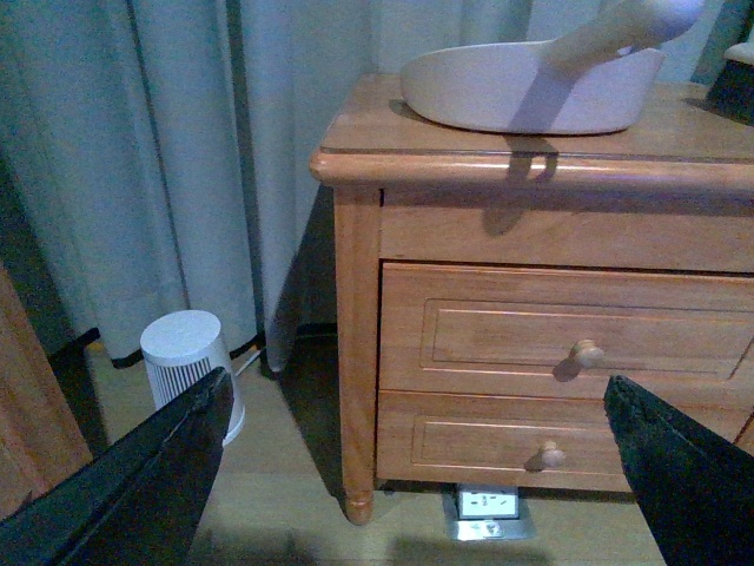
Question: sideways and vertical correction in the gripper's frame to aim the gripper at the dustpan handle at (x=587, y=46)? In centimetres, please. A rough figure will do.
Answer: right 13 centimetres and up 5 centimetres

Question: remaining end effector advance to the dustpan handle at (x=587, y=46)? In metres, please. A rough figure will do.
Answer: about 0.26 metres

